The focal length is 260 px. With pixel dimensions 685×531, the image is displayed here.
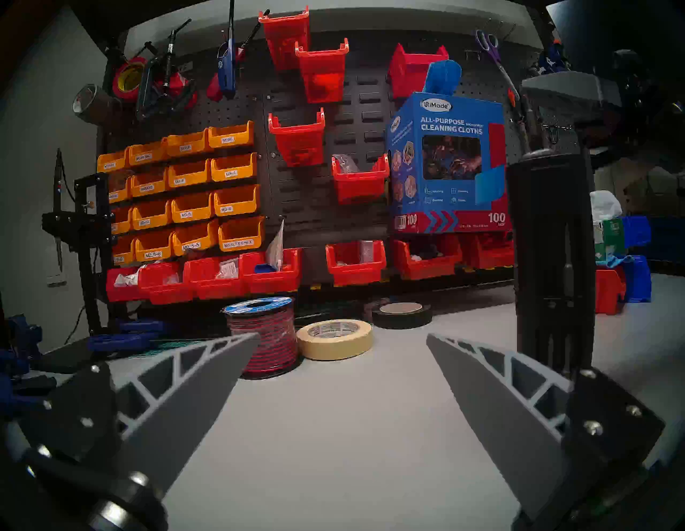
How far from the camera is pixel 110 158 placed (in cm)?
52.9

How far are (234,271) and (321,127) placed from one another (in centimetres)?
32.3

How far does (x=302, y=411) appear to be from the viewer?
0.795 feet

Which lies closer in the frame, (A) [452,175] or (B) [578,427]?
(B) [578,427]

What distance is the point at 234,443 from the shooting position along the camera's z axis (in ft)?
0.654

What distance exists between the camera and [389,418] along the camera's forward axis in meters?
0.218

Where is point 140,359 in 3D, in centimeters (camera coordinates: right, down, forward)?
(-33.8, 15.6, 39.0)

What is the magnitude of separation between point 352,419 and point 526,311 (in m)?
0.169

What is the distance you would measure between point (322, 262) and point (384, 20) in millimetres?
687

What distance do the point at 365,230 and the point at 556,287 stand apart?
497 mm

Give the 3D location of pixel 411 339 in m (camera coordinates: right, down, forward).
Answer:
(0.108, 0.112, 0.393)

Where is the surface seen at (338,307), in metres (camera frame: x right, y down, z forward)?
(-0.006, 0.090, 0.567)

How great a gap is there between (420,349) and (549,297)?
0.698ft

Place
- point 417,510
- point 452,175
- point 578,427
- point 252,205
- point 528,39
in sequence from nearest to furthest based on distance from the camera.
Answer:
point 578,427, point 417,510, point 452,175, point 252,205, point 528,39

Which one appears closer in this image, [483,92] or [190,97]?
[190,97]

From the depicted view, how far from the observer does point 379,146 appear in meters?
0.623

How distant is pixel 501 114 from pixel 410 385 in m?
0.487

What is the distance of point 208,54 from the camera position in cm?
58.5

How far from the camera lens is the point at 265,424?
226 mm

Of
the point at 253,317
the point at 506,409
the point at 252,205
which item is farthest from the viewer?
the point at 252,205

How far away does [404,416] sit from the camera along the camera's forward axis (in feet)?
0.716

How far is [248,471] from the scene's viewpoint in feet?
0.550
